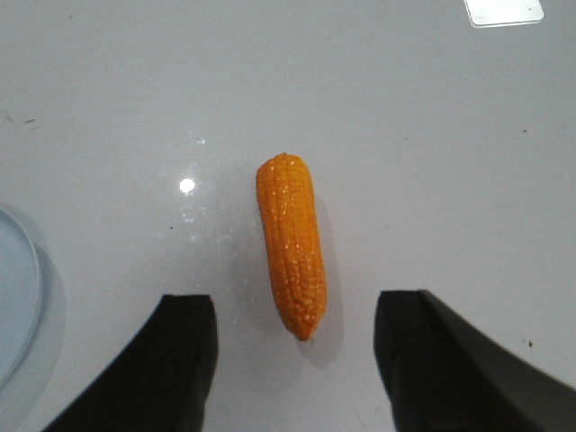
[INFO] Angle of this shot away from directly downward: 24°
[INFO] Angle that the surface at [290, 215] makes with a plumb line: 85°
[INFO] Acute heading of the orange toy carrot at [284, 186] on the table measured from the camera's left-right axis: 80°
